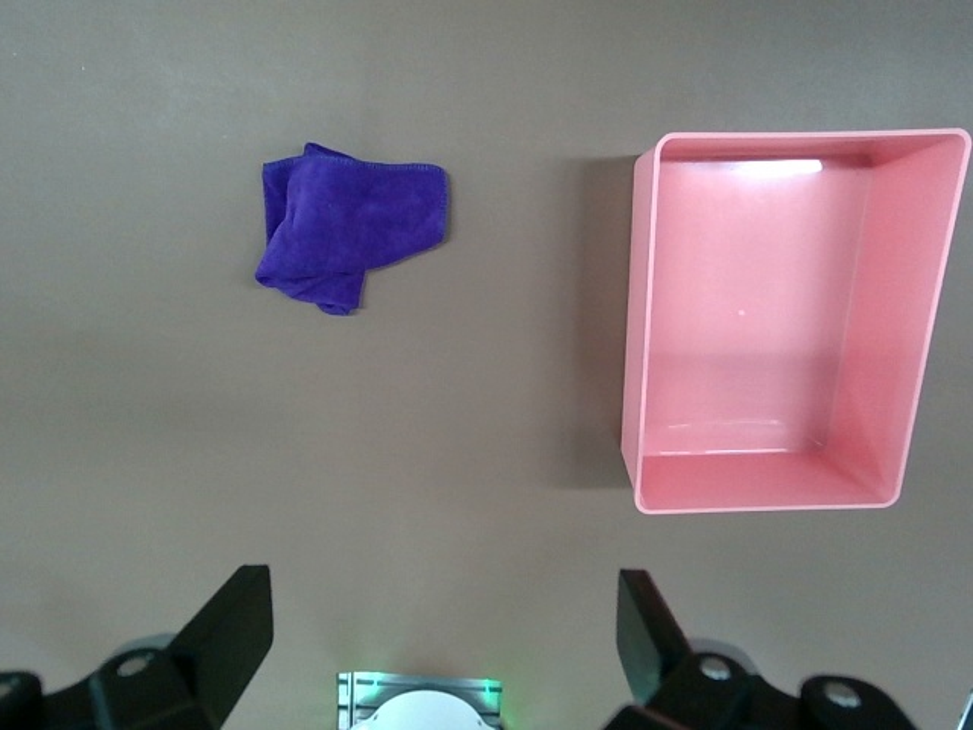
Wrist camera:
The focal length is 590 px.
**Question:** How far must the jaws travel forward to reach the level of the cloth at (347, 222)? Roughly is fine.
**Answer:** 38 centimetres

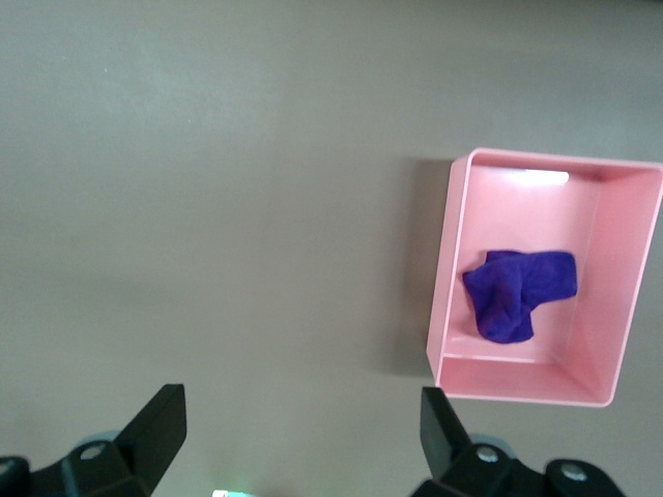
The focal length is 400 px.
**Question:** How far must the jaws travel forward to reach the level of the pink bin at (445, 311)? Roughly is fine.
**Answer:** 35 centimetres

